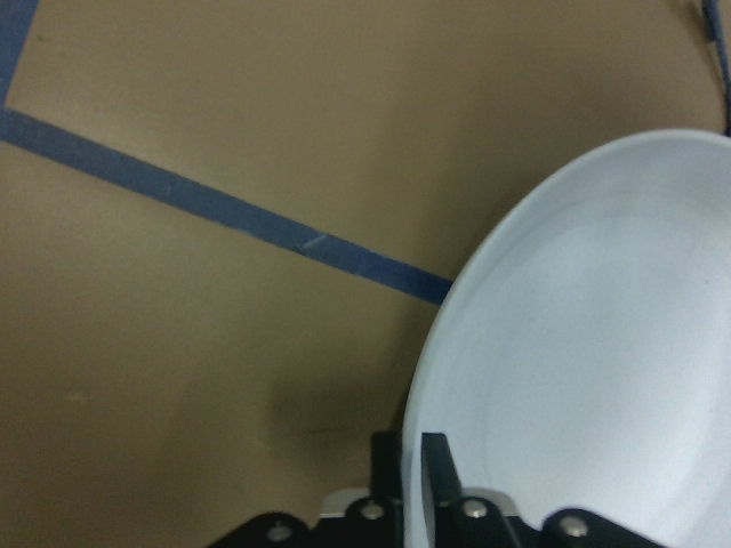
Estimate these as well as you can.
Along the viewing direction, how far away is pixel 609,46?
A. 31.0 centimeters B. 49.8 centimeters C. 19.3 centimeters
C
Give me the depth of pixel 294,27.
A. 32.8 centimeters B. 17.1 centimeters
B
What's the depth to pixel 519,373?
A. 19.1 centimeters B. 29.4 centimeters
A
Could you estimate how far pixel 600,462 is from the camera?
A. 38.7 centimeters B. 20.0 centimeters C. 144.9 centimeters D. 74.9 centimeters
B
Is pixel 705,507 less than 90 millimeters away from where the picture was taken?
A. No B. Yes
A
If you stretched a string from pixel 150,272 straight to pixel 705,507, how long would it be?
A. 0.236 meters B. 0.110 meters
A
